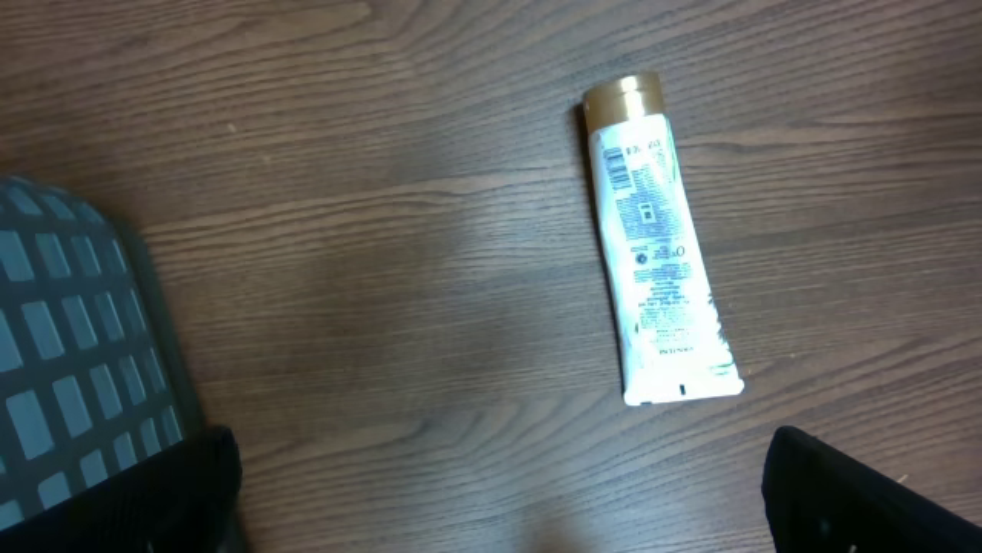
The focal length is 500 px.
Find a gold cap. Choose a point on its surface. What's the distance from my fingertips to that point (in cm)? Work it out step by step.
Where the fingertips would meet: pixel (488, 454), depth ≈ 9.5 cm
Gold cap: pixel (625, 99), depth ≈ 29.3 cm
Ahead = object depth − fingertip depth = 29.3 − 9.5 = 19.8 cm
Right of the fingertips ≈ 7.9 cm
Down from the fingertips ≈ -13.9 cm
Distance = √(ahead² + right² + down²) = √(19.8² + 7.9² + (-13.9)²) = 25.4 cm
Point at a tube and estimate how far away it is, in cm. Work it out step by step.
Location: (677, 358)
Edge pixels: (599, 86), (686, 398)
Size in the image = √((686 − 599)² + (398 − 86)²) = 324 px
True size ≈ 20.8 cm
Depth = focal length × true size ÷ size in the image = 500 × 20.8 ÷ 324 = 32.1 cm
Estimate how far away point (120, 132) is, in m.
0.33
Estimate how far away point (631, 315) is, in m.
0.33
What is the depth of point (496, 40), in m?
0.33
